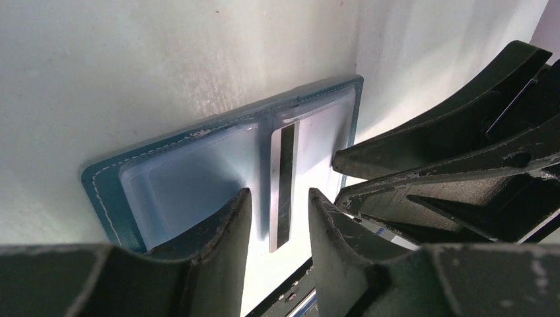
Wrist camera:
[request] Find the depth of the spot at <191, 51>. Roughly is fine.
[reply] 0.10 m
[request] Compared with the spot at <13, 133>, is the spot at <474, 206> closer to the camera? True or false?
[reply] false
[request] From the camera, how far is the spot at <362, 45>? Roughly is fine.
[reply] 0.17 m
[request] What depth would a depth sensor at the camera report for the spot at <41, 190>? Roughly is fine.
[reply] 0.09 m
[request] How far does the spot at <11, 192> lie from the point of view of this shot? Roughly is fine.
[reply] 0.08 m
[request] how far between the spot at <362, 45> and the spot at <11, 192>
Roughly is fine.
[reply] 0.18 m
